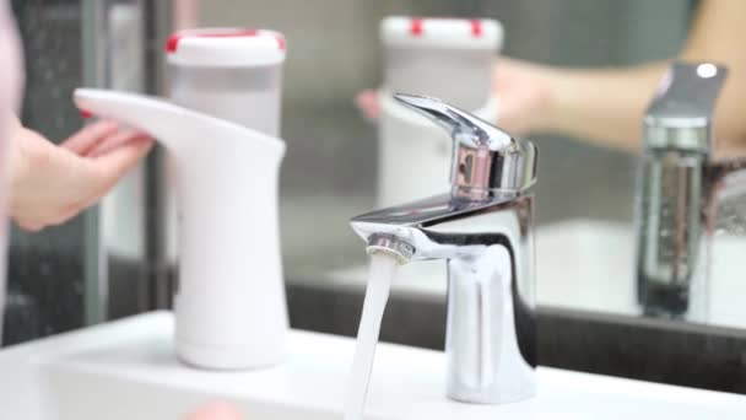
> Tell me if the faucet lever handle located at (479, 151) would slide into a 0.027 m opening without touching the sides. Write 1 for yes and 0 for no.
0
> Which one's longer overall, the pink lid on dispenser located at (226, 47) or the chrome faucet located at (474, 254)?
chrome faucet
> If you measured the white soap dispenser located at (220, 192) with a tape, what would you get along its longest side, in metres? Number only.
0.193
> From where this photo was taken, how far away is the white soap dispenser located at (220, 192), in metres? Number only.
0.983
> What distance separates the chrome faucet located at (474, 254) from the camera, in metres? Number only.
0.912
